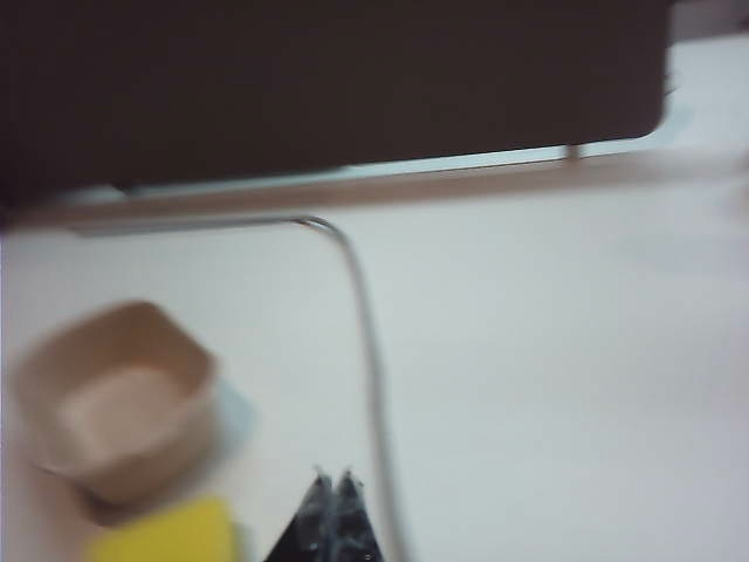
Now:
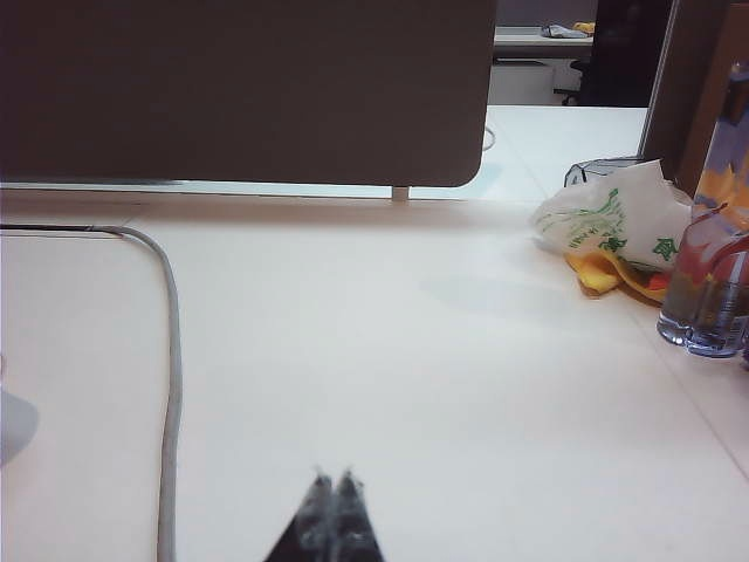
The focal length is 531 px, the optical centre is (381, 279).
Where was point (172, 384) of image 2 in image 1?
[368, 357]
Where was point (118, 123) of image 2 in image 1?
[296, 120]
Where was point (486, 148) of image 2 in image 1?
[668, 92]
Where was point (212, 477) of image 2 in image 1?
[415, 444]
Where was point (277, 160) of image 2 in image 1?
[443, 134]
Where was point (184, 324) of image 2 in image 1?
[371, 302]
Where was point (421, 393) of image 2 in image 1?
[626, 365]
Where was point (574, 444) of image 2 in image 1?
out of view
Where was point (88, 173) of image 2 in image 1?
[274, 170]
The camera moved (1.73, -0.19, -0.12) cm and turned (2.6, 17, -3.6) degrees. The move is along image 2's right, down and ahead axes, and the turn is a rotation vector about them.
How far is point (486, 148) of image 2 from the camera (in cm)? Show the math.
Same point in image 1: (668, 92)
Lens distortion: small
Corrected for the turn = (668, 92) rotated by (-2.6, -17, 3.6) degrees = (494, 148)
Parallax in x = 494 - 486 = 8 px, too small to triangulate
Depth by eye: about 90.4 cm
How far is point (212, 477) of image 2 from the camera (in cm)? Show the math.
Same point in image 1: (415, 444)
Lens distortion: small
Corrected for the turn = (415, 444) rotated by (-2.6, -17, 3.6) degrees = (243, 473)
Parallax in x = 243 - 212 = 31 px
Pixels from centre = 243 - 381 = -138 px
Depth = (focal length * move right - pixels from centre * move ahead) / parallax = (531 * 1.73 - (-138) * (-0.12)) / 31 = (918.63 - 16.56) / 31 = 902.07 / 31 = 29.1 cm
